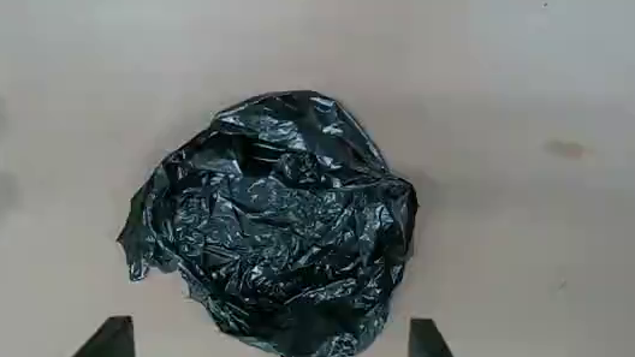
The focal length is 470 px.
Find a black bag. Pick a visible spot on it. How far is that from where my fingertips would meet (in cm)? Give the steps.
Where the fingertips would meet: at (274, 326), depth ≈ 15.6 cm
Black bag: at (279, 213), depth ≈ 63.5 cm
Ahead = object depth - fingertip depth = 63.5 - 15.6 = 47.9 cm
Right of the fingertips ≈ -1.8 cm
Down from the fingertips ≈ 0.1 cm
Distance = √(ahead² + right² + down²) = √(47.9² + (-1.8)² + 0.1²) = 47.9 cm
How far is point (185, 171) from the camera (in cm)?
59.5
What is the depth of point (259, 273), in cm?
65.7
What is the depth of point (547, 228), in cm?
65.5
